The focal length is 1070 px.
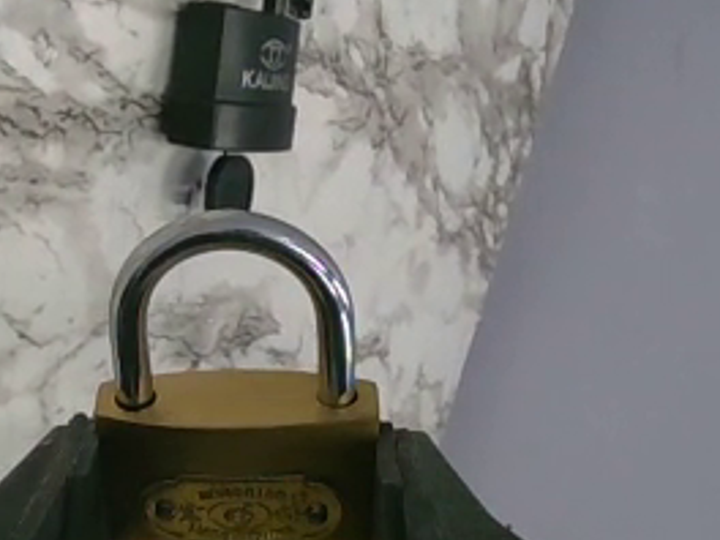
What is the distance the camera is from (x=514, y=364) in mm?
779

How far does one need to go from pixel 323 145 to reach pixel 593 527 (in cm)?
39.5

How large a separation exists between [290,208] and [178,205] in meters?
0.086

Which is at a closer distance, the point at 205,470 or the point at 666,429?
the point at 205,470

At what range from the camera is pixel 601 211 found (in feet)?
2.534

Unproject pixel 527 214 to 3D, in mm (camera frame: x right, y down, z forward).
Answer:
(121, -40, 791)

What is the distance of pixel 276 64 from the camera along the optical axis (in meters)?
0.375

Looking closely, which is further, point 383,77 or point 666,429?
point 666,429

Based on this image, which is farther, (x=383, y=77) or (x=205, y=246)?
(x=383, y=77)

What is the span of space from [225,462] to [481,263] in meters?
0.612

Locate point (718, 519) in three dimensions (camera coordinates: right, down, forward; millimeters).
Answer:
(237, 166, 716)

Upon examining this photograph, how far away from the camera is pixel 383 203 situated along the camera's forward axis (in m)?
0.558

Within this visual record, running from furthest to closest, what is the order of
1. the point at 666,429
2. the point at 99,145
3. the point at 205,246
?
the point at 666,429 → the point at 99,145 → the point at 205,246

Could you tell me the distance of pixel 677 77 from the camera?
0.766 metres

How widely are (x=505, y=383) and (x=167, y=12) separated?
487mm

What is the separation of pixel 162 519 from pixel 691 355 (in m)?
0.651

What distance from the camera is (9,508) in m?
0.104

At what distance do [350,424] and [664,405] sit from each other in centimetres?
64.4

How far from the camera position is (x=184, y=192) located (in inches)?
15.37

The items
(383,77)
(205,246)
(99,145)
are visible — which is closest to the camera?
(205,246)

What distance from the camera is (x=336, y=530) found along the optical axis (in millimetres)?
140

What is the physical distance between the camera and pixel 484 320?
0.792m

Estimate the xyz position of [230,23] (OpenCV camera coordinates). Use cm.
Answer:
(-4.3, -8.1, 35.2)
